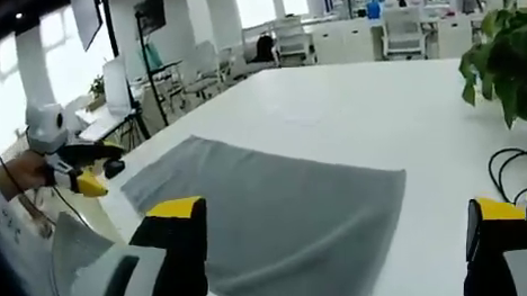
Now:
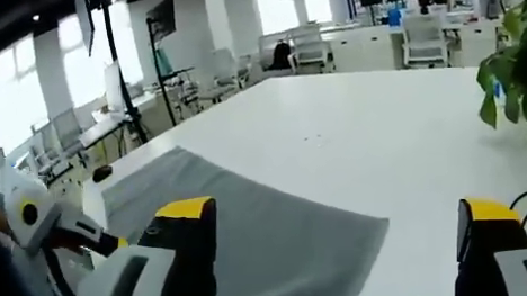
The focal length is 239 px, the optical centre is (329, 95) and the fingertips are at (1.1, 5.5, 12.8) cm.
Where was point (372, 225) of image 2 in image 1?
[393, 177]
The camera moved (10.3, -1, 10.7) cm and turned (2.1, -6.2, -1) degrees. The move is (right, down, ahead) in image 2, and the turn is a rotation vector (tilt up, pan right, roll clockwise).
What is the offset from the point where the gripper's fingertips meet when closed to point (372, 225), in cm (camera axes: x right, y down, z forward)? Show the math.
Match in image 1: (393, 177)
Lens distortion: large, but it has little effect on this depth
Without the rotation = (393, 177) rotated by (-2.1, 6.2, 1) degrees = (421, 191)
Parallax in x = 421 - 372 = 49 px
Pixels from centre = 421 - 329 = 92 px
Depth = (focal length * move right - pixels from centre * move ahead) / parallax = (239 * 10.3 - 92 * 10.7) / 49 = (2461.7 - 984.4) / 49 = 1477.3 / 49 = 30.1 cm
Right of the camera: about 6.1 cm
Down from the camera: about 18.5 cm
From the fingertips = (right, down, depth) - fingertips = (6.1, 18.5, 30.1) - (1.1, 5.5, 12.8) = (5.0, 13.0, 17.3) cm
If I closed now, would that point be between the fingertips? no
